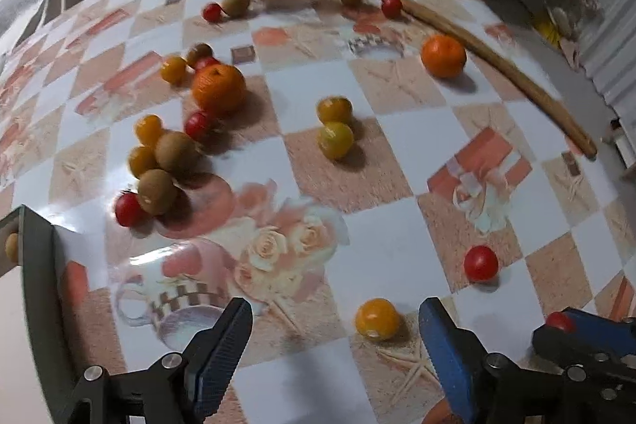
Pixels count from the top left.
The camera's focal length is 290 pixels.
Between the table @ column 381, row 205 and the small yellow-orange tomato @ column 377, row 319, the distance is 67mm.
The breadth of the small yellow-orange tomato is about 24mm.
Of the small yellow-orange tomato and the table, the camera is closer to the small yellow-orange tomato.
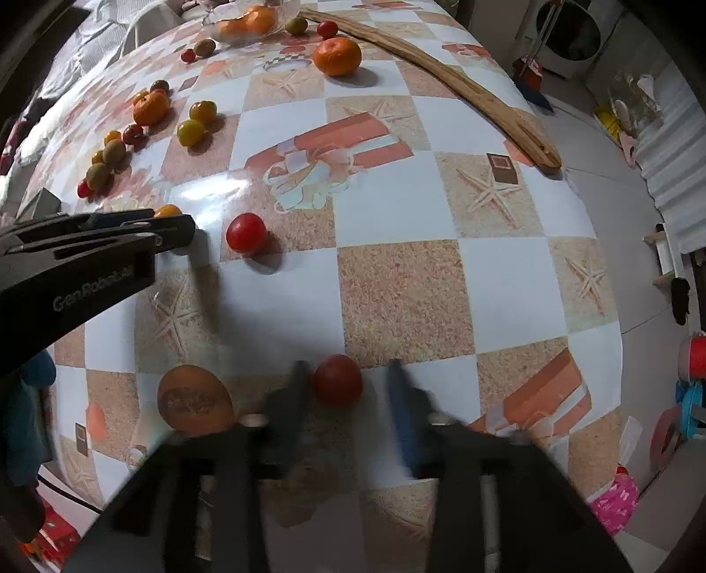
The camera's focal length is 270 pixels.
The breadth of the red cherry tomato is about 22mm.
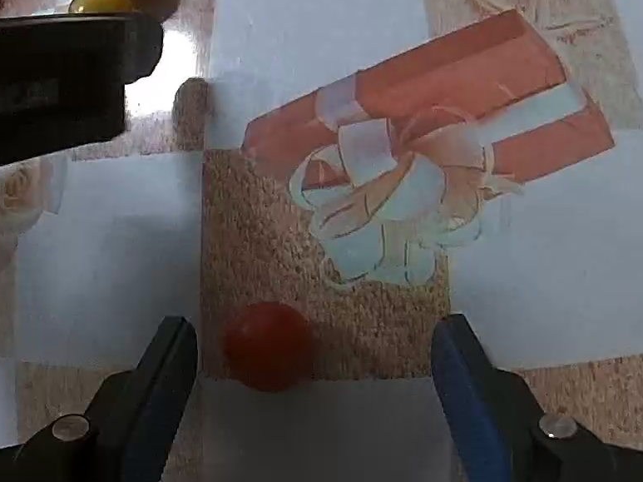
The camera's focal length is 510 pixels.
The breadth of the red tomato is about 22mm.
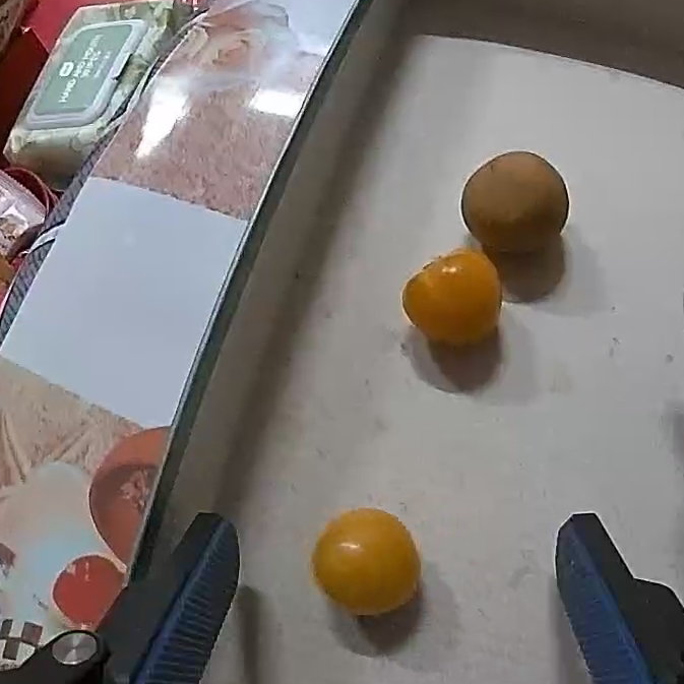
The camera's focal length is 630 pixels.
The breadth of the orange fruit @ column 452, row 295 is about 22mm.
